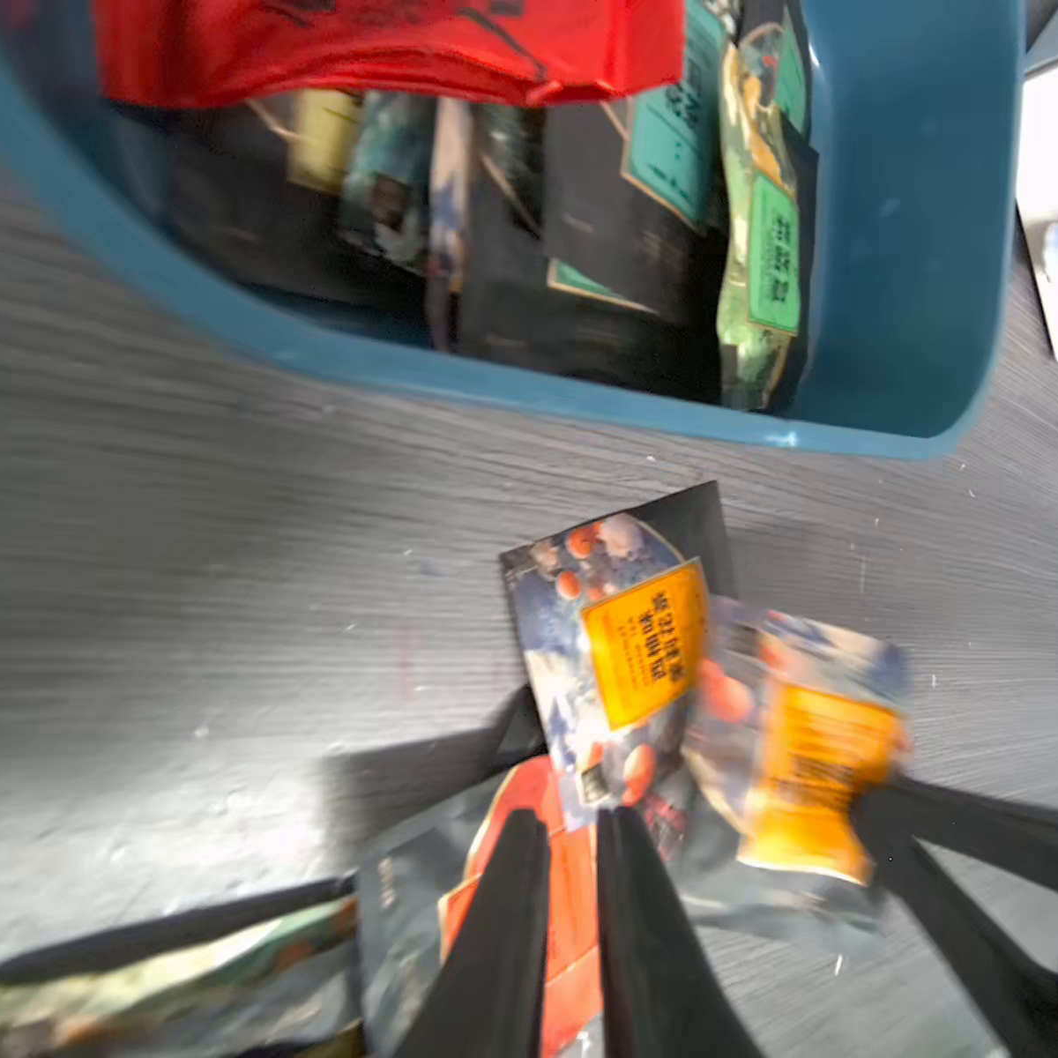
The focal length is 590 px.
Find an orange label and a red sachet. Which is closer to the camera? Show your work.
Orange label: pixel (644, 626), depth ~ 17.5 cm
Red sachet: pixel (186, 53), depth ~ 10.6 cm
Compare the depths: 10.6 < 17.5
Closer: red sachet
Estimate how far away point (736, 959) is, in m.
0.234
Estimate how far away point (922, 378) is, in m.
0.193
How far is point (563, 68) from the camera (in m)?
0.104
